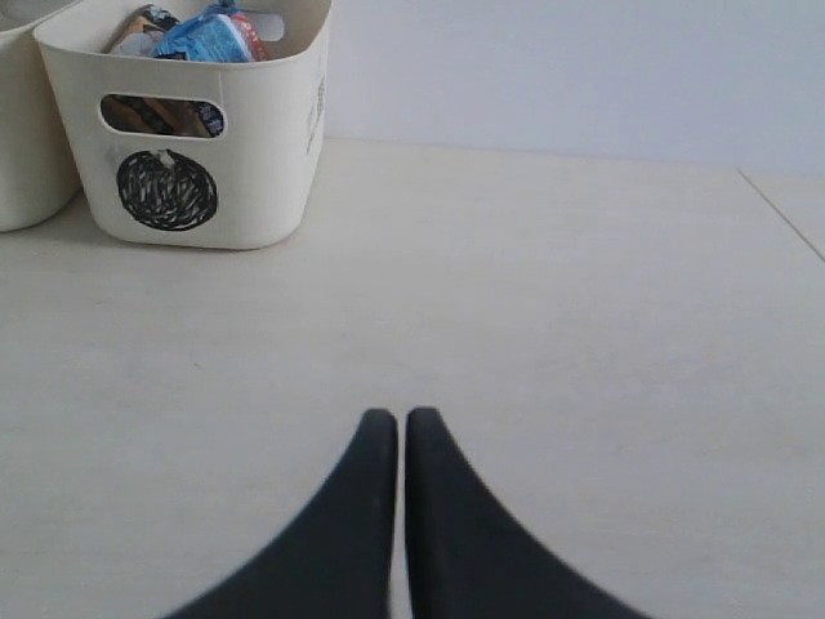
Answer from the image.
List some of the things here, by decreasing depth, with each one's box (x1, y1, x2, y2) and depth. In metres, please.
1. blue snack package: [152, 1, 268, 63], 0.492 m
2. white plastic bin: [35, 0, 331, 249], 0.439 m

